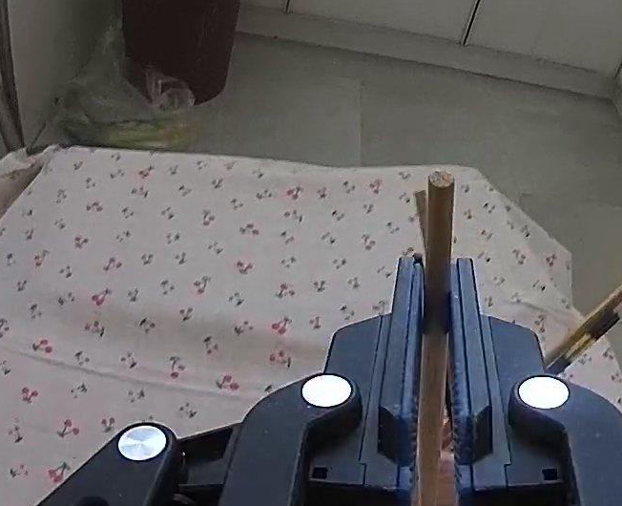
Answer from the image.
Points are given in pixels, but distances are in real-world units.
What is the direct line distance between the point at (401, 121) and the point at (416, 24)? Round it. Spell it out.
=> Nine inches.
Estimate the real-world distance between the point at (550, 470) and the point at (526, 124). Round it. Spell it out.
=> Forty-nine inches.
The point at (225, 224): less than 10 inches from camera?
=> No.
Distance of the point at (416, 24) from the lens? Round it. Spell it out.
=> Forty-seven inches.
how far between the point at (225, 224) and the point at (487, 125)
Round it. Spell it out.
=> Thirty-two inches.
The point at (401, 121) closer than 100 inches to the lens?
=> Yes.
